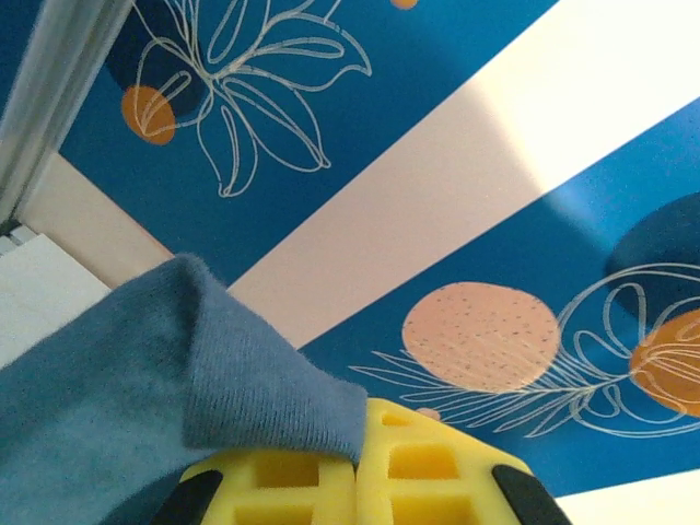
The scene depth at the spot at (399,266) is 465 mm.
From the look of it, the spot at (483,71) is 345 mm from the camera.
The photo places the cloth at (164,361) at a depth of 73 mm.
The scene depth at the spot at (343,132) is 400 mm.
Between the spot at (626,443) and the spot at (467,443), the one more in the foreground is the spot at (467,443).
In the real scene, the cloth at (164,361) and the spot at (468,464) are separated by 52 mm, point to point.
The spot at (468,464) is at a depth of 64 mm.
